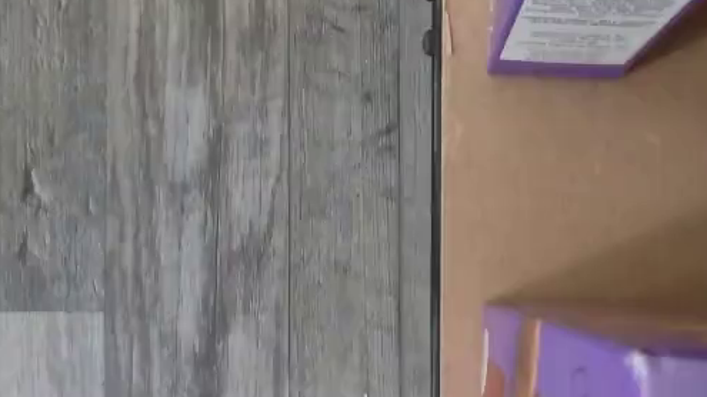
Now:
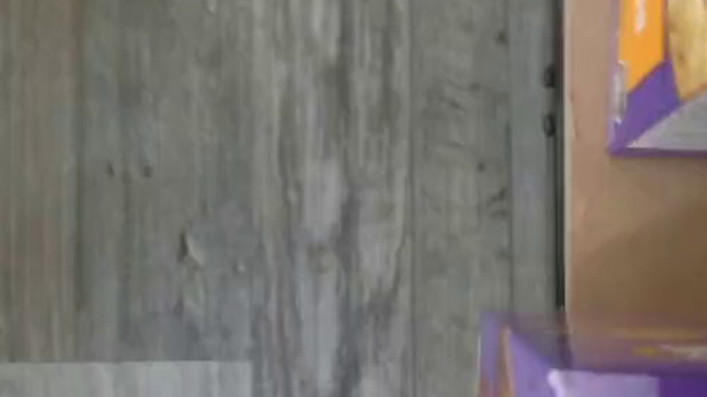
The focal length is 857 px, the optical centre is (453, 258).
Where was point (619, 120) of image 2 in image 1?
[492, 29]
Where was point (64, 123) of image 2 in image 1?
out of view
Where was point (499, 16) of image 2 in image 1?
out of view
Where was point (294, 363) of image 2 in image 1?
[154, 314]
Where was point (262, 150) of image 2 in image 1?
[117, 75]
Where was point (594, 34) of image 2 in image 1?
out of view
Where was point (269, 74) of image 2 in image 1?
out of view
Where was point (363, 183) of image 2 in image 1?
[233, 114]
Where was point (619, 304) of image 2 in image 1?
[498, 243]
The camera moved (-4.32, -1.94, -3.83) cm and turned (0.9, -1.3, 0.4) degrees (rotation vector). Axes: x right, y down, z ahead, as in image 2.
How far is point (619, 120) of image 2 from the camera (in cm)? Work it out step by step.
In image 1: (492, 29)
Lens distortion: small
Corrected for the turn = (492, 29) rotated by (-0.9, 1.3, -0.4) degrees = (510, 43)
Shift in x = 510 − 619 = -109 px
Pixels from centre = 510 − 453 = 57 px
Depth = (focal length × move right − pixels from centre × move ahead) ÷ shift = (857 × (-4.32) − 57 × (-3.83)) ÷ (-109) = (-3702.24 − (-218.31)) ÷ (-109) = -3483.93 ÷ (-109) = 32.0 cm
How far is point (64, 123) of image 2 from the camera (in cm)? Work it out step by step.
In image 1: out of view, so can't triangulate
Depth ≈ 40.4 cm
